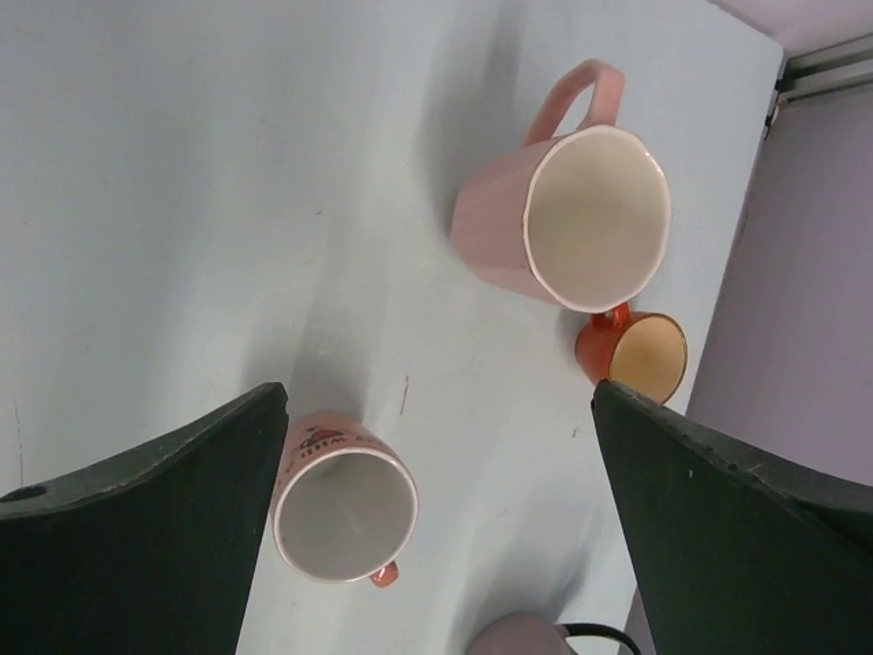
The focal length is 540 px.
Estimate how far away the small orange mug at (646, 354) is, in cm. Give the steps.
Actual size ≈ 7.1 cm
Opposite edges: (579, 334), (684, 366)
Size in pixels = sqrt((684 - 579)^2 + (366 - 334)^2) = 110 px
Distance = focal length * actual size / size in pixels = 540 * 7.1 / 110 = 34.9 cm
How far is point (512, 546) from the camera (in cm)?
39.1
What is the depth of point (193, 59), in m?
0.265
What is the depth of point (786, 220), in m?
0.442
